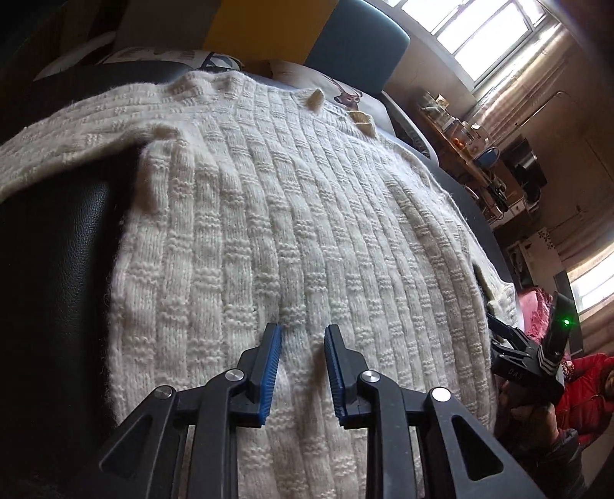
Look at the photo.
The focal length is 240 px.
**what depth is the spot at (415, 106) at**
106.4 centimetres

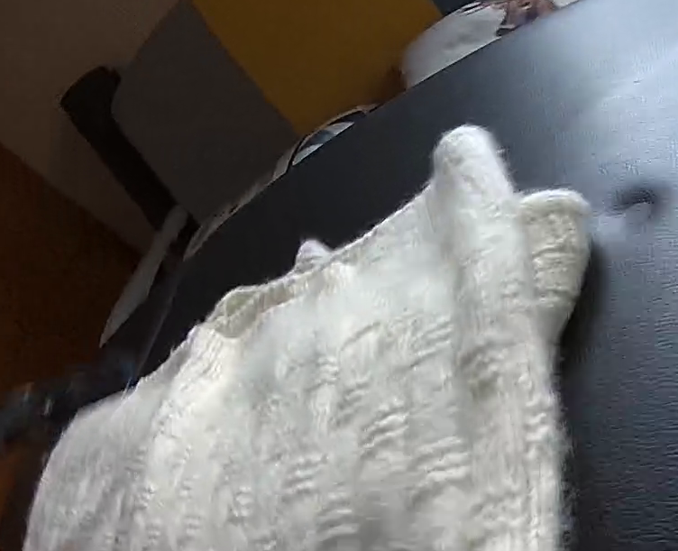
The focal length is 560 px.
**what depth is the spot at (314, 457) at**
16.0 centimetres

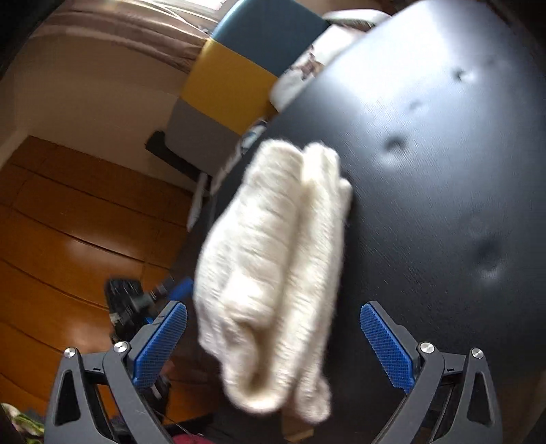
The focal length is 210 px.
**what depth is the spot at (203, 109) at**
96.6 centimetres

